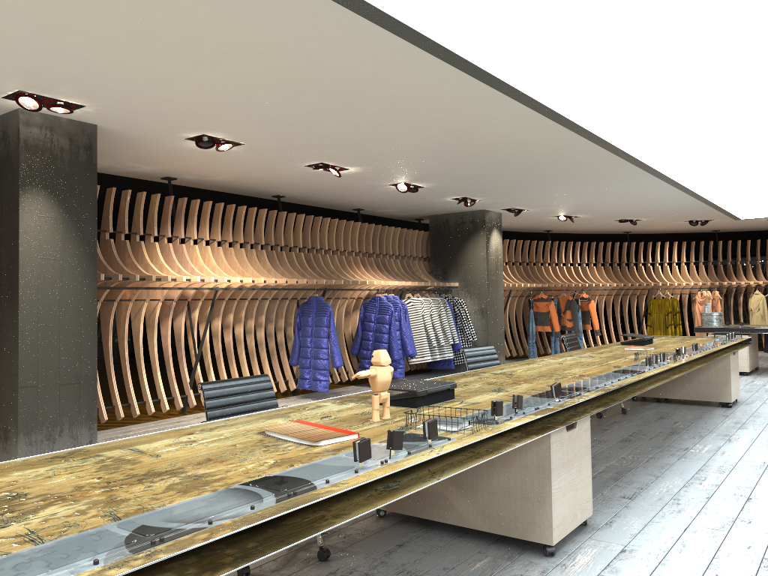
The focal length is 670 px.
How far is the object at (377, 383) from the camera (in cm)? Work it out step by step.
Edge pixels: (384, 349), (373, 421)
True span ≈ 31.0 cm
Apparent span = √((384 − 373)² + (421 − 349)²) = 73 px
Distance from the camera = focal length × true span ÷ apparent span = 670 × 31.0 ÷ 73 = 284.5 cm
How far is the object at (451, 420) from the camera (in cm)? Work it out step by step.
Edge pixels: (405, 417), (491, 421)
True span ≈ 34.5 cm
Apparent span = √((491 − 405)² + (421 − 417)²) = 86 px
Distance from the camera = focal length × true span ÷ apparent span = 670 × 34.5 ÷ 86 = 268.8 cm
